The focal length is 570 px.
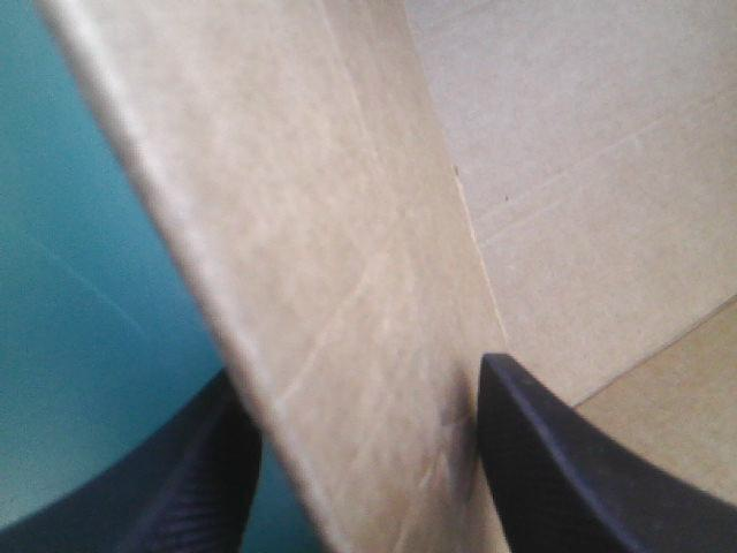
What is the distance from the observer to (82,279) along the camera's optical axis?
0.928 feet

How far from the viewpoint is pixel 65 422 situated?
27.4 centimetres

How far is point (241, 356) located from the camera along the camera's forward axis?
6.6 centimetres

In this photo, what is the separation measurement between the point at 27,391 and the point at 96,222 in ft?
0.282

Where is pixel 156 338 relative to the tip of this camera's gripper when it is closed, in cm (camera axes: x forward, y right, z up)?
(16.5, -10.5, -1.3)

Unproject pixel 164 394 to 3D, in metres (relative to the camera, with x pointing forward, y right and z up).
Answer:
(0.282, -0.098, -0.072)

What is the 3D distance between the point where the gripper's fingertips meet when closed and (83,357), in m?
0.211

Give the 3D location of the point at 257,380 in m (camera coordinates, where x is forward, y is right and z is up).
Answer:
(0.067, -0.012, -0.016)

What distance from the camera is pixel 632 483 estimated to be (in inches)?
2.79

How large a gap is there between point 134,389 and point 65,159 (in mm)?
120

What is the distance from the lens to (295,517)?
0.929 ft

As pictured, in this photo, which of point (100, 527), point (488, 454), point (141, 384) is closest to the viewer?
point (100, 527)

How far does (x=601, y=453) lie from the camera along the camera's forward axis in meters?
0.079

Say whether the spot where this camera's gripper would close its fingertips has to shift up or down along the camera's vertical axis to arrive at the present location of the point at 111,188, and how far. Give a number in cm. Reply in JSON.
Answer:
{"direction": "up", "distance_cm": 6.2}

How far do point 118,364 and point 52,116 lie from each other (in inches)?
5.08

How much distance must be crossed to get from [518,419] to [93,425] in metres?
0.247

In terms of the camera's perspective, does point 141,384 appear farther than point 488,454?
Yes

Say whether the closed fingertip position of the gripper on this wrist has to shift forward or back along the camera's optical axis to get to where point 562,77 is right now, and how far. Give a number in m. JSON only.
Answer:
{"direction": "forward", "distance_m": 0.093}

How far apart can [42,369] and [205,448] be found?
0.232 meters

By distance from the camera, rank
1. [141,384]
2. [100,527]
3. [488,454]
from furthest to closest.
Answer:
[141,384] → [488,454] → [100,527]

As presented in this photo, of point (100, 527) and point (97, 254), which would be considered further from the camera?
point (97, 254)

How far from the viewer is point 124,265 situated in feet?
0.940

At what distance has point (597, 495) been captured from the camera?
2.69 inches

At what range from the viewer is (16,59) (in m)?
0.291

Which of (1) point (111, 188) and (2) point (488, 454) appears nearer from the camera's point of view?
(2) point (488, 454)

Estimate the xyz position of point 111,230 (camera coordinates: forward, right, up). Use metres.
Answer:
(0.287, -0.127, 0.009)

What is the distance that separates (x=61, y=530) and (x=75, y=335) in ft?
0.789
